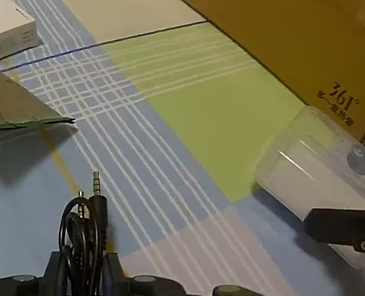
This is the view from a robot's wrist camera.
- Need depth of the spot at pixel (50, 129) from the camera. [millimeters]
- 228 mm
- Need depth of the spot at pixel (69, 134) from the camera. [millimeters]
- 229 mm
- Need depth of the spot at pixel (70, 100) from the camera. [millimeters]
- 250 mm
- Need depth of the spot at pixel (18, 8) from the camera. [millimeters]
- 276 mm
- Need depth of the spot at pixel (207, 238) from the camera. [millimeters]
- 199 mm
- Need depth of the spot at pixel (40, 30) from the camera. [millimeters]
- 301 mm
